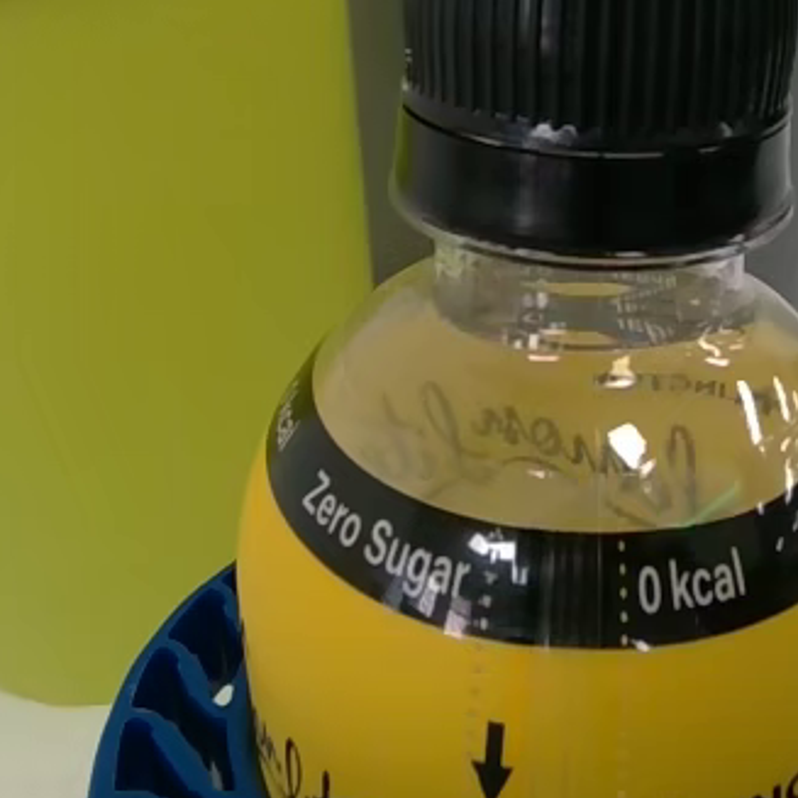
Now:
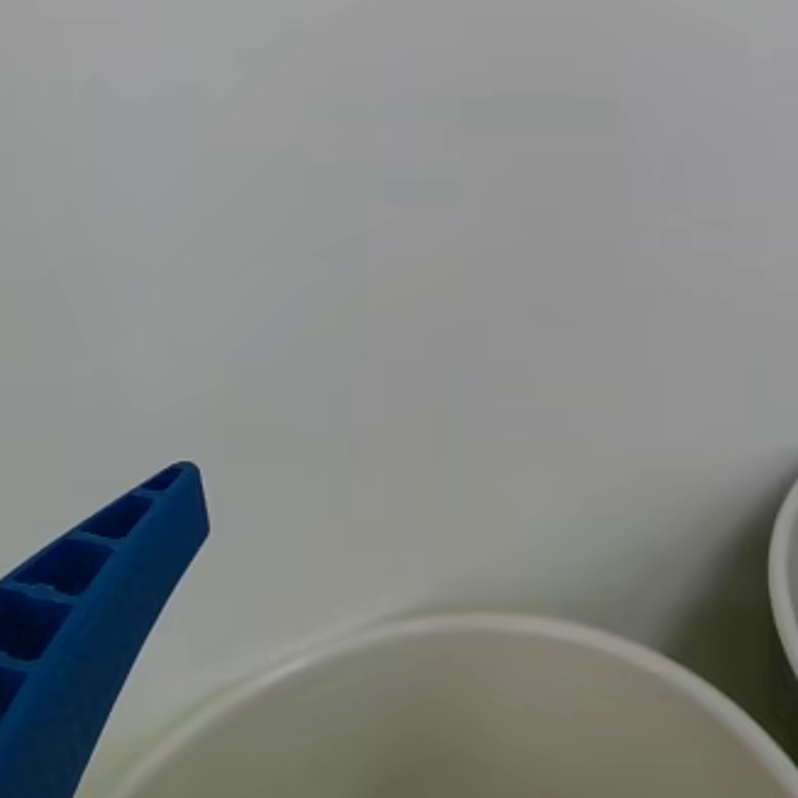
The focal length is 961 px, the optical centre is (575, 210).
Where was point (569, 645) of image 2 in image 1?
out of view
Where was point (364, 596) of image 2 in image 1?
out of view
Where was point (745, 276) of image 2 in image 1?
out of view
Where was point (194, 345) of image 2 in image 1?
out of view
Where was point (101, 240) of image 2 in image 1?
out of view
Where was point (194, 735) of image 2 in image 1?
out of view
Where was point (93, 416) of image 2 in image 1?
out of view
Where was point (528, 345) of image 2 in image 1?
out of view
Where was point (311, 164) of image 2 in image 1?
out of view
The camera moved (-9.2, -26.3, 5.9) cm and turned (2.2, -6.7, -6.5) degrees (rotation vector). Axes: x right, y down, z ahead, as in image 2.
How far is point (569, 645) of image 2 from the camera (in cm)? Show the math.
Same point in image 1: out of view, so can't triangulate
Estimated depth ≈ 29.8 cm
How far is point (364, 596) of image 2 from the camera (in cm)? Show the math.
Same point in image 1: out of view, so can't triangulate
Estimated depth ≈ 29.6 cm
